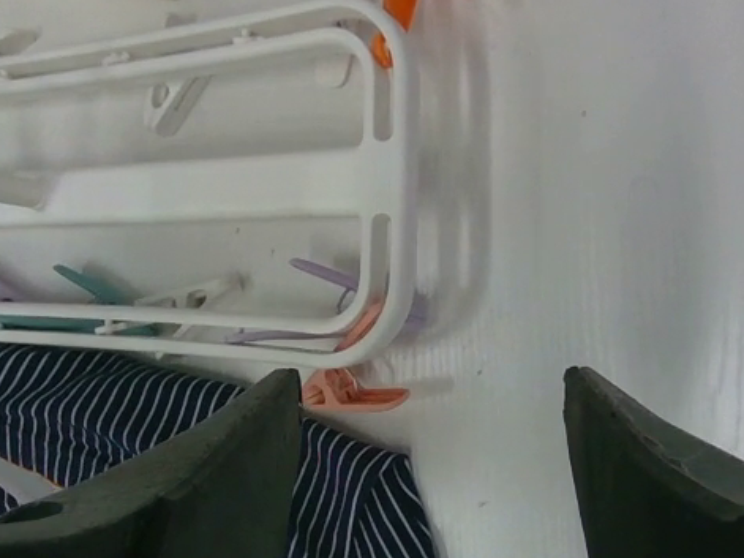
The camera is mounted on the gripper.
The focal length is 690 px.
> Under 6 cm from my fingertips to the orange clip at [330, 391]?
No.
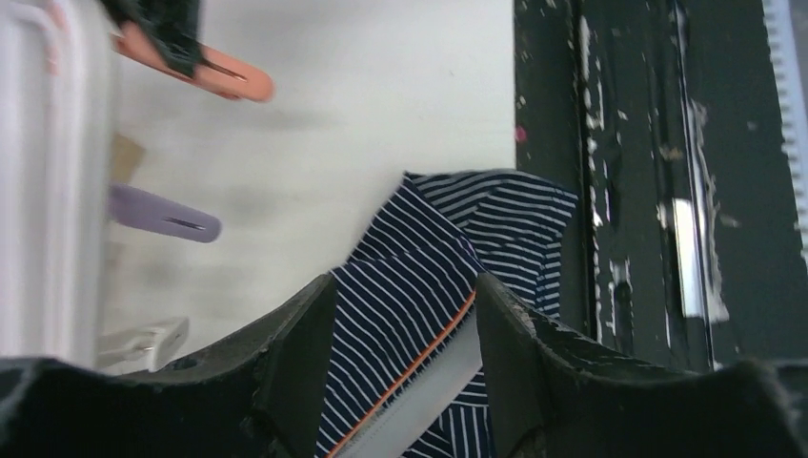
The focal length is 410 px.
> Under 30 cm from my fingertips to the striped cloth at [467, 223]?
Yes.
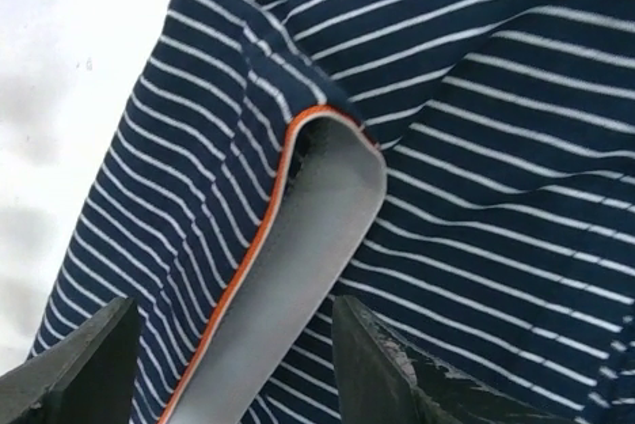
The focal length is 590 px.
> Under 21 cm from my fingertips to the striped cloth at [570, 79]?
Yes.
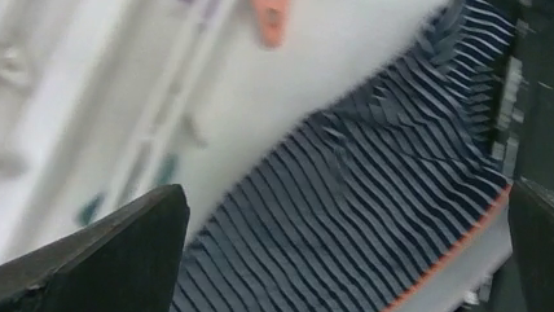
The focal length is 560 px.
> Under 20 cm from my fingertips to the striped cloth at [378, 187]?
Yes.
